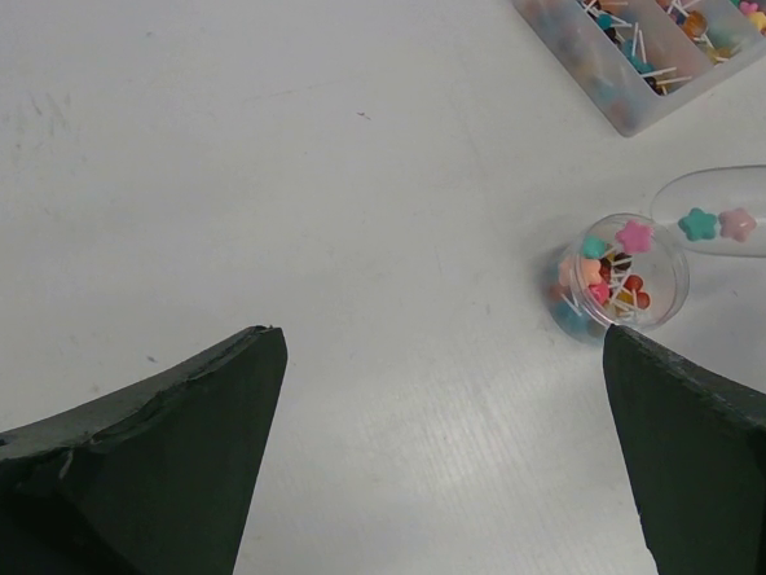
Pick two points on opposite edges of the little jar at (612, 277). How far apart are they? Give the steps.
Actual span ≈ 10.6 cm
Endpoints: (545, 298), (683, 257)
Apparent span = √((683 − 545)² + (298 − 257)²) = 144 px
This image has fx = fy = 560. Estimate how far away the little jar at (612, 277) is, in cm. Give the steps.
Depth = focal length × actual span / apparent span = 560 × 10.6 / 144 = 41.2 cm
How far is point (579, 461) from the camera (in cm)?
38.9
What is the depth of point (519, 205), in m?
0.450
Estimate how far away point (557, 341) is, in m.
0.416
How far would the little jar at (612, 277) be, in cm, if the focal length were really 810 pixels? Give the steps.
Depth = focal length × actual span / apparent span = 810 × 10.6 / 144 = 59.6 cm
